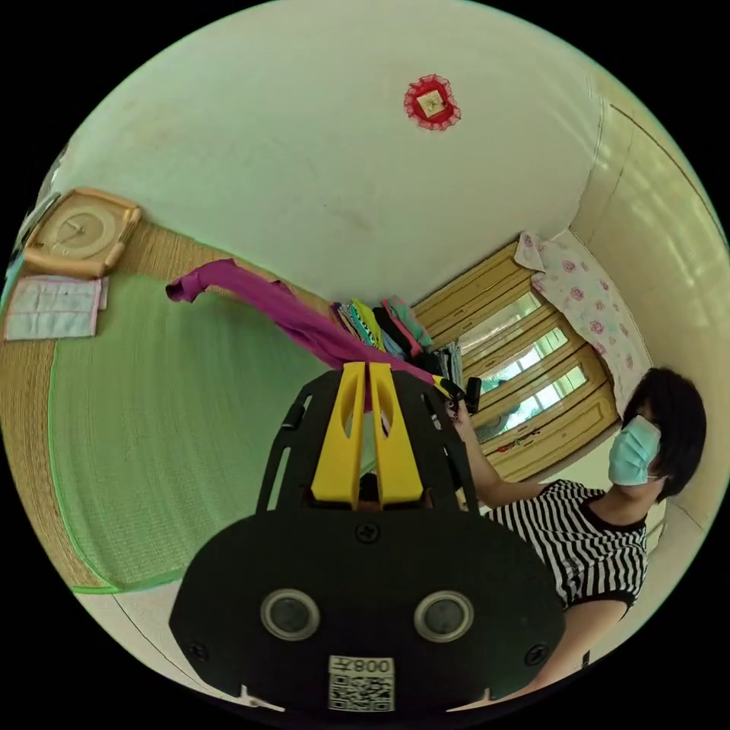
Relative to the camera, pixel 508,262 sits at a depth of 1715 millimeters.
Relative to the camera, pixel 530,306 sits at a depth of 1648 millimeters.
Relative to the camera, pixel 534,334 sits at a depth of 1631 millimeters.
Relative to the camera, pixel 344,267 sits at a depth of 1306 millimeters.
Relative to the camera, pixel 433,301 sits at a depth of 2070 millimeters.
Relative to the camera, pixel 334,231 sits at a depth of 1015 millimeters.
